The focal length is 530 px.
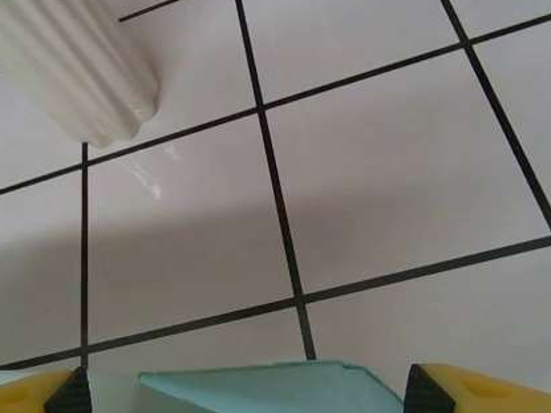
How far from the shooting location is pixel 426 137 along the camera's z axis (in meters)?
0.23

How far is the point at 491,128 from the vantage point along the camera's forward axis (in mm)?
226

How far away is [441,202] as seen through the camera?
0.22 metres

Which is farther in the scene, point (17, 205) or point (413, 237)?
point (17, 205)

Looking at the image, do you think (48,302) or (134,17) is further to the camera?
(134,17)

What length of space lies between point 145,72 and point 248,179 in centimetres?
8.0

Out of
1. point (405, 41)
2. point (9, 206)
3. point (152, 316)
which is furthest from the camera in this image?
point (9, 206)

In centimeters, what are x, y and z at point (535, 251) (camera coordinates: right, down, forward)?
(9.6, 1.7, 20.1)

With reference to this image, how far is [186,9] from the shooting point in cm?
30.6

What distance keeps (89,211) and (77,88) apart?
0.208 feet

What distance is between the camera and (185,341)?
0.22 m

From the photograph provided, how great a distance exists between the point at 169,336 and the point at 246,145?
96mm

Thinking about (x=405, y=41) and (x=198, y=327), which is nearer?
(x=198, y=327)

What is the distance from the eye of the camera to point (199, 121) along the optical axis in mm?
267

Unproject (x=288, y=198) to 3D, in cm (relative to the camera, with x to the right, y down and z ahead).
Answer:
(0.6, -0.4, 23.6)

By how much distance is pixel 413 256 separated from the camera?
211mm

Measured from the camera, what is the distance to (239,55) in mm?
280

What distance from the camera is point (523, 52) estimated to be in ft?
0.78

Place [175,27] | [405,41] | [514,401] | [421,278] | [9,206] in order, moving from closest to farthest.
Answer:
[514,401], [421,278], [405,41], [9,206], [175,27]

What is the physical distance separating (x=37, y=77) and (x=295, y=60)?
0.409 feet

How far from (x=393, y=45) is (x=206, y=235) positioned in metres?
0.13

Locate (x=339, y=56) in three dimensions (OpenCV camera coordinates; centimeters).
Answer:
(3.1, -7.5, 26.3)
